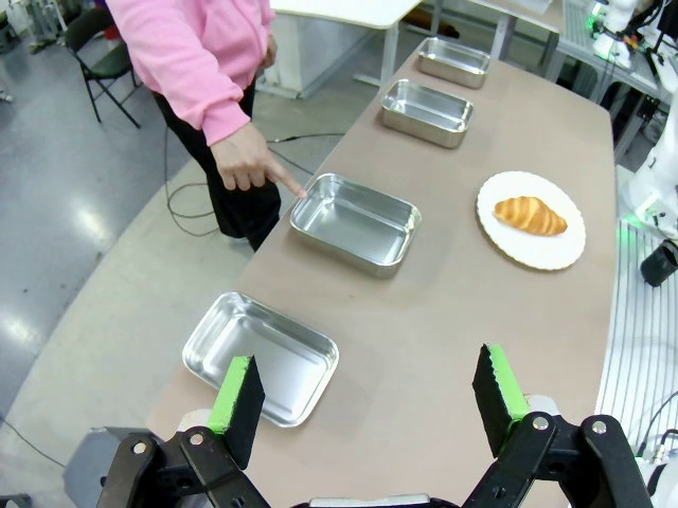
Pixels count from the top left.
Query: Camera distance of the bread at (530, 215), in cm? A rough figure will do. Reply in plain English.
Result: I'd say 61 cm.
Query: Under 90 cm from the camera, the spot at pixel (403, 272)?
Result: Yes
Query: I'd like the distance from the camera to the spot at pixel (289, 200). (in cm) A rough figure will do. Reply in plain English.
Result: 185 cm from the camera.
